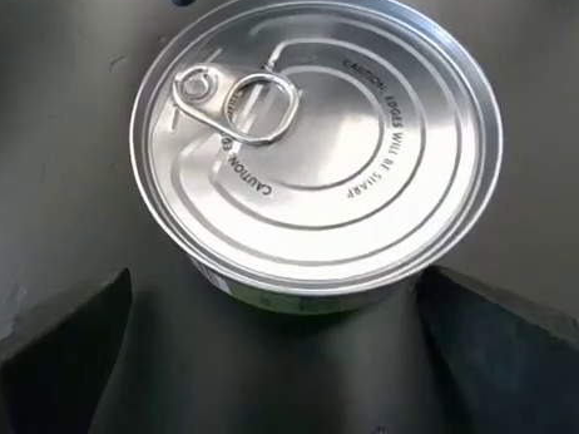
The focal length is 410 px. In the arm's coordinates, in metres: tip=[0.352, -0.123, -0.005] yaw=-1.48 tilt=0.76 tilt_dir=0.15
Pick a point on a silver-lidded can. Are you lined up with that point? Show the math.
Silver-lidded can: pixel (317, 131)
Spot straight below the gripper: (279, 283)
Offset right in the image ≈ 0.008 m
Offset up in the image ≈ 0.025 m
Image right, in the arm's axes = (cos(yaw), sin(yaw)) = (cos(-1.48), sin(-1.48)) = (0.091, -0.996)
Image up, in the arm's axes = (-sin(yaw), cos(yaw)) = (0.996, 0.091)
Move = offset right × image right + offset up × image up = 0.008 × (0.091, -0.996) + 0.025 × (0.996, 0.091) = (0.026, -0.006) m
Target = tip + move = (0.352, -0.123) + (0.026, -0.006) = (0.378, -0.129) m
Length of the move = √(0.026² + (-0.006)²) = 0.027 m
Lined up (within 0.02 m)? 0.027 ≥ 0.02, so no
